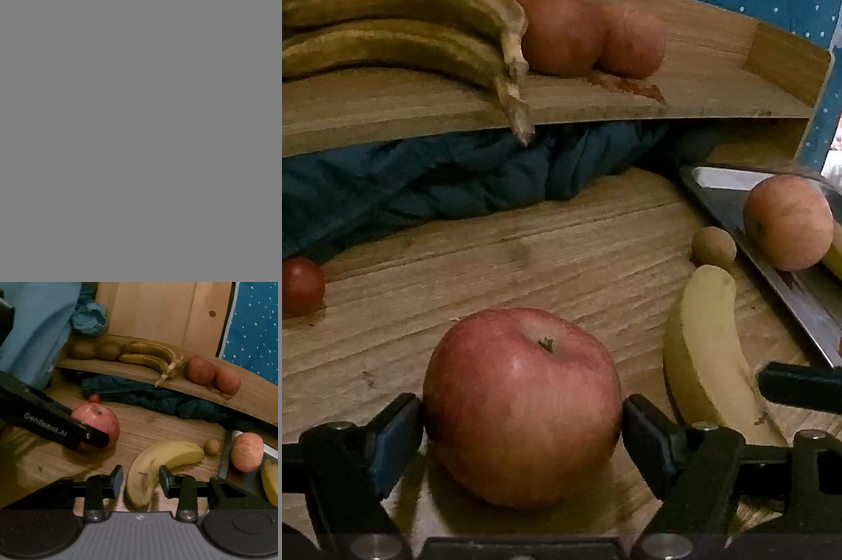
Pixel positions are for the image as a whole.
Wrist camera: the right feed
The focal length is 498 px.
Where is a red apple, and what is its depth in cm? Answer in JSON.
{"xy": [517, 397], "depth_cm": 13.0}
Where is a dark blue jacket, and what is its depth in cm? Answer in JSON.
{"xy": [418, 193], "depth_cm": 26.1}
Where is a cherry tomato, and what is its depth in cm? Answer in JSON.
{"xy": [297, 284], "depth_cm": 19.9}
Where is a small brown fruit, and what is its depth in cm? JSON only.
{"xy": [714, 245], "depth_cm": 28.4}
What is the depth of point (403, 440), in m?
0.13
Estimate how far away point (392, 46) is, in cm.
26.3
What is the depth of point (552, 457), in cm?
12.9
